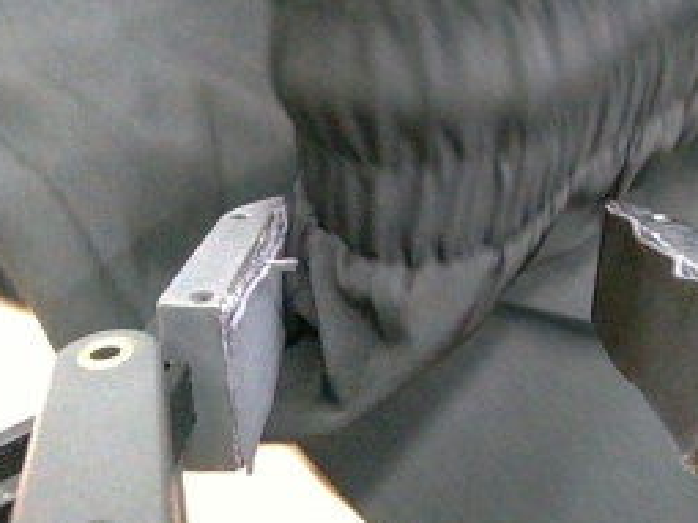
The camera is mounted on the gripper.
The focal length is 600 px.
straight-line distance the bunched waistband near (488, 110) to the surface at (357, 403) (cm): 6
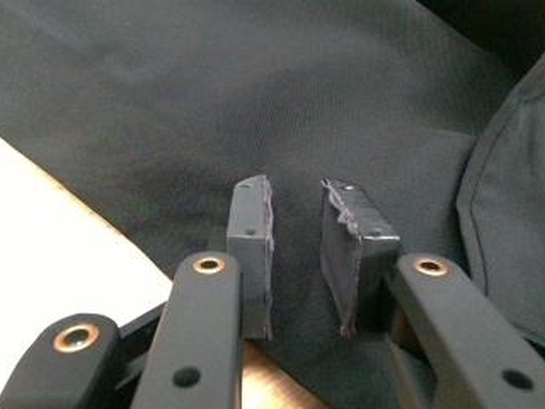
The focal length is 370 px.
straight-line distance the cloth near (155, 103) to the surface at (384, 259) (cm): 13
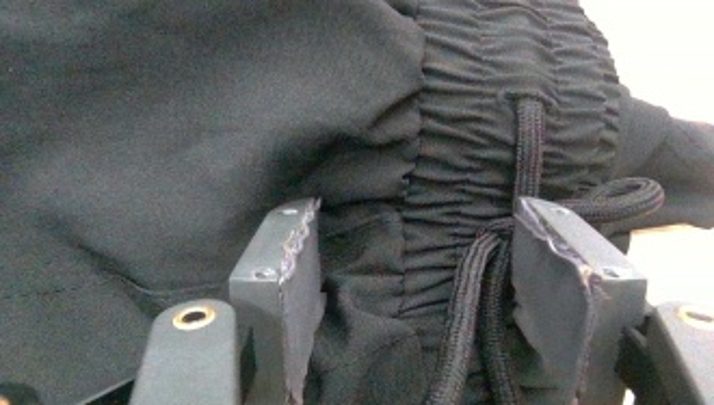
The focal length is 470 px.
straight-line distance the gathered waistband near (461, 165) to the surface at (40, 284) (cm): 10
